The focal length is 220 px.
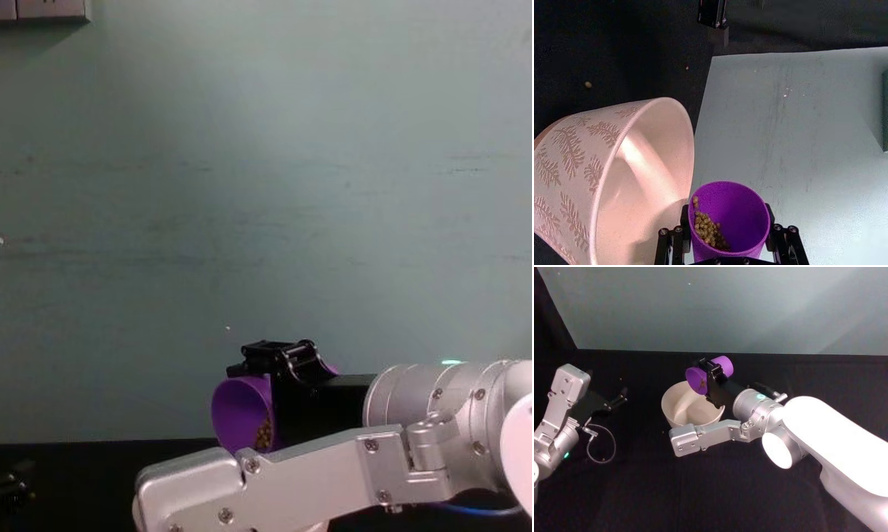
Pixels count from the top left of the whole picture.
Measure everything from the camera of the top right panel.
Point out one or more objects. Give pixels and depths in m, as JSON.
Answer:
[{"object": "beans", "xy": [708, 229], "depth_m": 0.160}]

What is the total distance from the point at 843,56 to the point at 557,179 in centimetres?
87.7

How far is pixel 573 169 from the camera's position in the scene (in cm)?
11.0

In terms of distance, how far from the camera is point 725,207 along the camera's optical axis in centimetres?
16.3

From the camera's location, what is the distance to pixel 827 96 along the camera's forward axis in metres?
0.716

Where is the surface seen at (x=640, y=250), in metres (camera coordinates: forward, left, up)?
(0.179, 0.058, -0.097)

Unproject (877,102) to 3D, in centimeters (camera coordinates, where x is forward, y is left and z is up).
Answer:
(68.0, -52.7, 9.6)

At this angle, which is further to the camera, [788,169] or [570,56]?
[788,169]

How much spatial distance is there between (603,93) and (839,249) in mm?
698

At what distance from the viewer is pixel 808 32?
688mm

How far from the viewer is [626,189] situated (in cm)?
21.6

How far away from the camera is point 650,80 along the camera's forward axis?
10.61 inches

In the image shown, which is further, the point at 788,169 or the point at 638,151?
the point at 788,169

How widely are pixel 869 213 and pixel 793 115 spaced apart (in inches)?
13.85

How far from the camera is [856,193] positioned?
0.622m

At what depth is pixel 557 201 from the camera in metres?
0.111

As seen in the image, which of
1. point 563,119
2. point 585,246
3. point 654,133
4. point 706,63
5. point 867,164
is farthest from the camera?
point 867,164

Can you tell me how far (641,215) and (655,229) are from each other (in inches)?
0.80
